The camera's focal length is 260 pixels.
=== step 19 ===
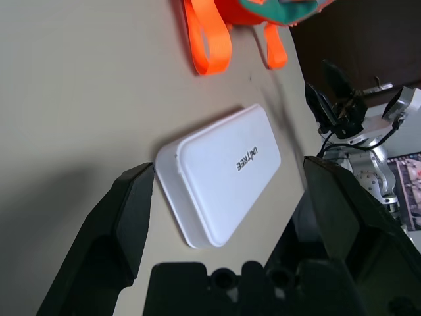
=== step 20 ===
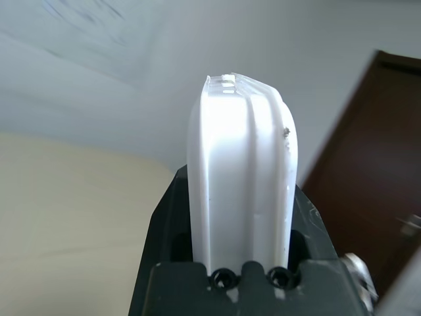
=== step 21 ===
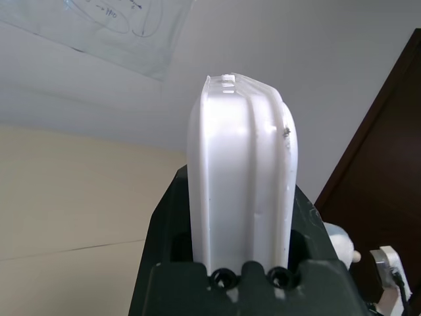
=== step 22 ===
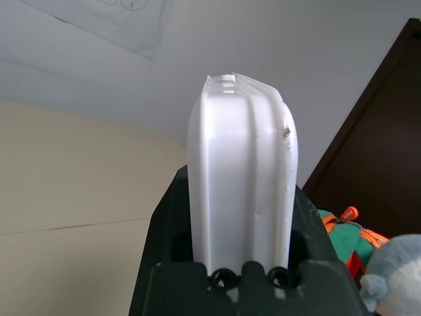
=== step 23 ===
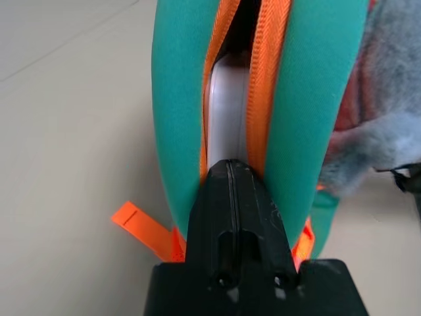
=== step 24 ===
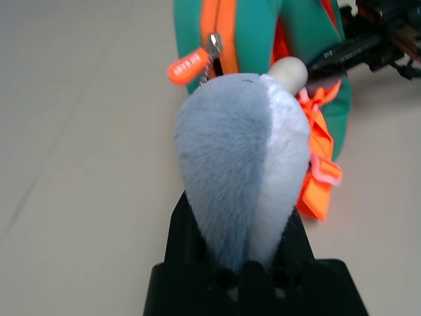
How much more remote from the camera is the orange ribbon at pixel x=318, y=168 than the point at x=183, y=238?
That's about 7 inches.
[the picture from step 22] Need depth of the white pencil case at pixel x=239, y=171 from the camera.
I'd say 3 inches.
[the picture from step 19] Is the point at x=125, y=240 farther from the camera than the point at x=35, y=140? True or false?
false
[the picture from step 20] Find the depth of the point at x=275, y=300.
2 inches from the camera.
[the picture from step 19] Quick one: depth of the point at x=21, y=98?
5 inches or so.
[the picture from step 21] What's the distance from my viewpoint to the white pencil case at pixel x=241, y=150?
About 3 inches from the camera.
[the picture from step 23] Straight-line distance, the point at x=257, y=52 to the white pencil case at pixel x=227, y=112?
That's roughly 1 inch.
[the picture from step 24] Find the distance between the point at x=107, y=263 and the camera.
That's 12 inches.
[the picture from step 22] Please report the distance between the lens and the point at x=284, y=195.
Its depth is about 3 inches.
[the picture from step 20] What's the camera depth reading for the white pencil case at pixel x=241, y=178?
It's roughly 3 inches from the lens.
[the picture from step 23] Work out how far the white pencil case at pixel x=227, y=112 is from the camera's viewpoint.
It's 4 inches away.
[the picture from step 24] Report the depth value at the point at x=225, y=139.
Close to 3 inches.
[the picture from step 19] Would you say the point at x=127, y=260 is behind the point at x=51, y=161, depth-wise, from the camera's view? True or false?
false
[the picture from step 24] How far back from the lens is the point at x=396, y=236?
It's 11 inches away.
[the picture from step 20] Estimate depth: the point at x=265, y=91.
The camera is 3 inches from the point at x=265, y=91.
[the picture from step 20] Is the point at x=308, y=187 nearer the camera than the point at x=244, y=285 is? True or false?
false
